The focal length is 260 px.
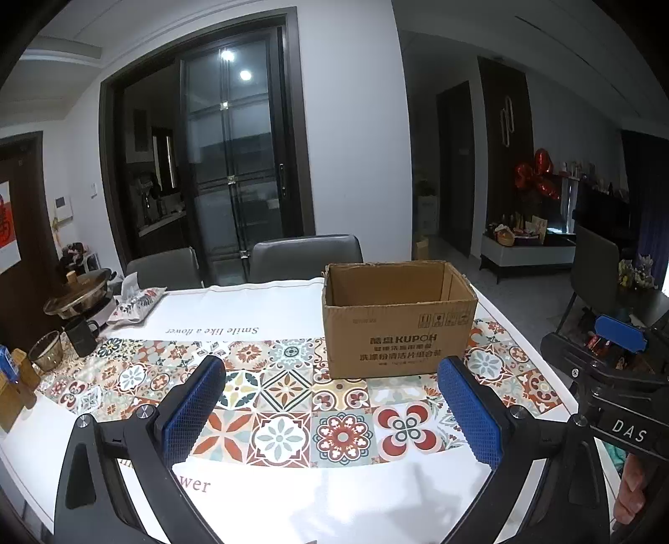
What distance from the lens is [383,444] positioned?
0.298m

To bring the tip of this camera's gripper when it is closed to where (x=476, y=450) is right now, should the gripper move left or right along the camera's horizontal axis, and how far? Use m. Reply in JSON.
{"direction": "right", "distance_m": 0.051}

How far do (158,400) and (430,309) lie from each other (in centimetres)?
49.9

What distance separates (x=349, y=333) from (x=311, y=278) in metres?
0.479

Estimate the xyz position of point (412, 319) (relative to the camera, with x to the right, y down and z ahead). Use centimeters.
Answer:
(11.4, 4.9, 34.8)

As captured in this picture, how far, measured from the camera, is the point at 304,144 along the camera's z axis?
127.2cm

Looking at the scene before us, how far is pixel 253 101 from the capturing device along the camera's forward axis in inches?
48.21

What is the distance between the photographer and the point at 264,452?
296 mm

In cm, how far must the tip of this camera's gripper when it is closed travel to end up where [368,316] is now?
22.5

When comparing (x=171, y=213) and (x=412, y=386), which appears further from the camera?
(x=171, y=213)

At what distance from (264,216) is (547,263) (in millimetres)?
2738

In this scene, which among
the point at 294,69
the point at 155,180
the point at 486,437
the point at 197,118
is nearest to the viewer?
the point at 486,437

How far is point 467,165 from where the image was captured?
2396mm

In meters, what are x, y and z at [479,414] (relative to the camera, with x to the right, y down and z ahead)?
(0.051, 0.044, 0.069)

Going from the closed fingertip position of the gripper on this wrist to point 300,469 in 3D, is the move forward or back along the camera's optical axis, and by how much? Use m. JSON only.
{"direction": "forward", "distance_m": 0.141}

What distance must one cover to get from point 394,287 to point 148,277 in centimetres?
93.0

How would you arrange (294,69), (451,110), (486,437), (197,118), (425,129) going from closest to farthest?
(486,437)
(294,69)
(197,118)
(451,110)
(425,129)

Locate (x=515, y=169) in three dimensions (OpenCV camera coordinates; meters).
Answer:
(1.852, -1.157, 1.910)

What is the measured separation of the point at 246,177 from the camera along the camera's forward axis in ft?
4.725

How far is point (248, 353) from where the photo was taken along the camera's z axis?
0.496 meters

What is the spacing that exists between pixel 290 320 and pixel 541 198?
9.203 feet

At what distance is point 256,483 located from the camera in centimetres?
24.8

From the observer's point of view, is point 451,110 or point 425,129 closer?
point 451,110

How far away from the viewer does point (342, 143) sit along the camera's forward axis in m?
1.275

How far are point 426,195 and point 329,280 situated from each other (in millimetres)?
3430

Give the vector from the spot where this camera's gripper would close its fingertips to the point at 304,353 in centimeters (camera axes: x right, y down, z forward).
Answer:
(-5.3, 9.9, 35.8)

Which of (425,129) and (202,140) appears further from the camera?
(425,129)
